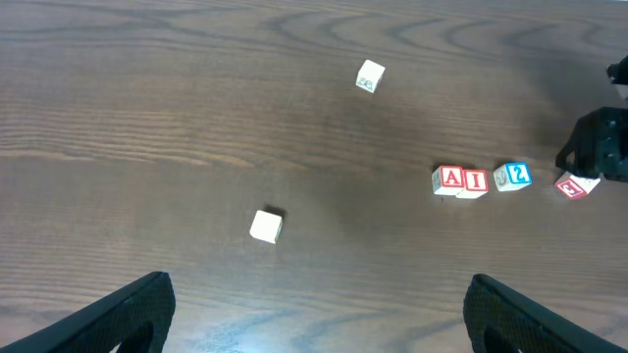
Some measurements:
[request] Is the width of the numbered block at (x=447, y=181) over 0.07m?
A. No
B. Yes
[reply] A
[request] in this photo, which way does the cube at (x=513, y=176) have to slide to end up at the pale block at (x=267, y=222): right or left?
A. left
B. right
[reply] A
[request] Seen from the wrist camera, is moving the pale block at (x=267, y=222) toward the numbered block at (x=447, y=181) a move to the right or to the left?
A. right
B. left
[reply] A
[request] Looking at this image, is the pale block at (x=267, y=222) too wide for a gripper whose fingers open to 0.05m?
A. No
B. Yes
[reply] A
